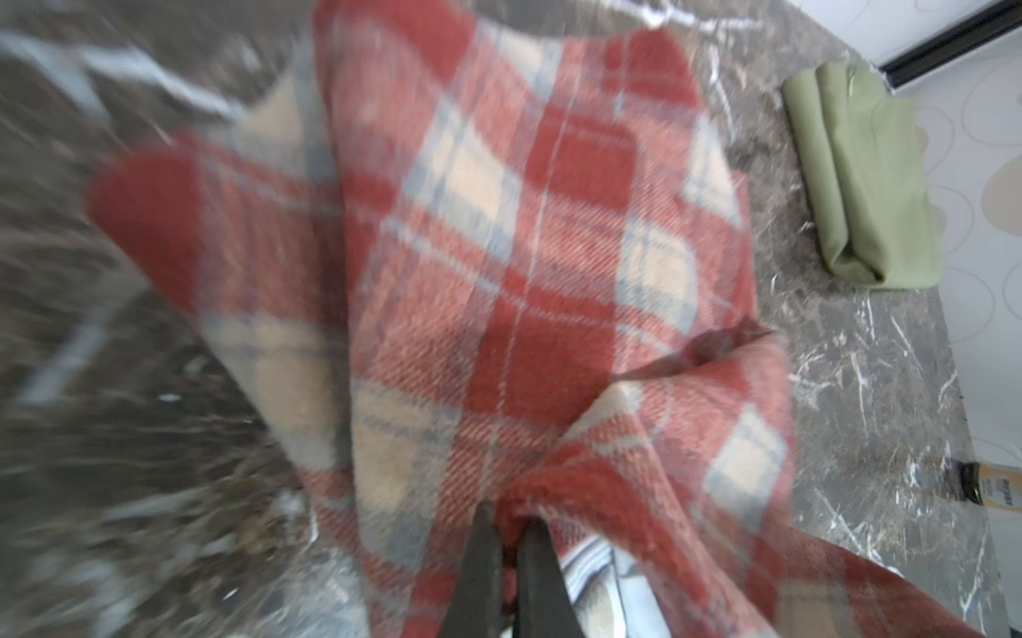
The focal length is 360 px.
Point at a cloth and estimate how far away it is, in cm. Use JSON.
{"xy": [452, 251], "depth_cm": 11.6}
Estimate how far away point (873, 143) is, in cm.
34.5
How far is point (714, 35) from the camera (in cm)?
27.6
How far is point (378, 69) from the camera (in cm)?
10.9
